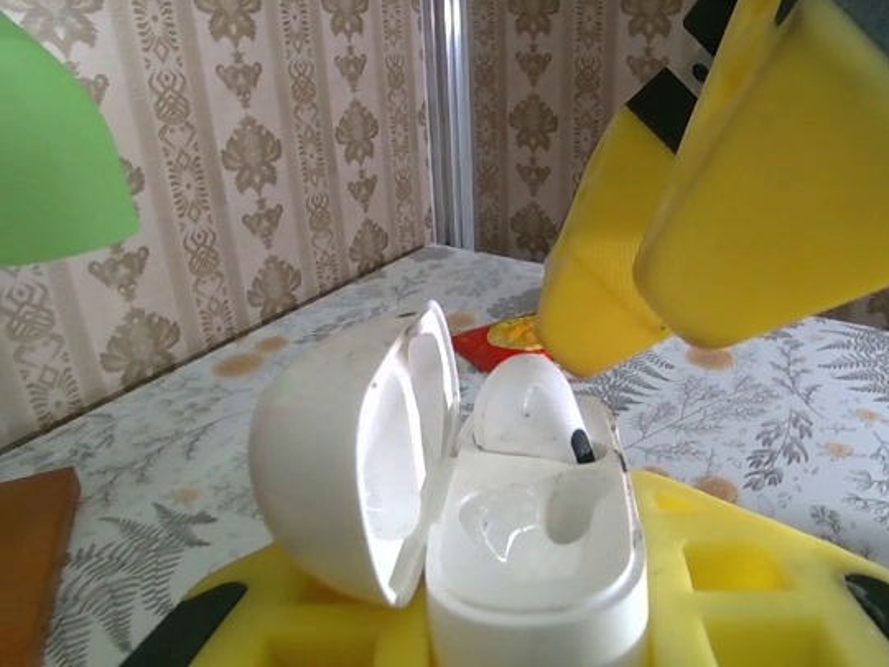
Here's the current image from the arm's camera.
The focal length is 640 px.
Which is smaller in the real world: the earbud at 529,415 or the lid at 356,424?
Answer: the earbud
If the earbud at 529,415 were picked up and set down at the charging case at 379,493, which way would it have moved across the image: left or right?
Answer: left
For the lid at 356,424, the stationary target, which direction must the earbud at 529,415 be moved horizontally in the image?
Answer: left
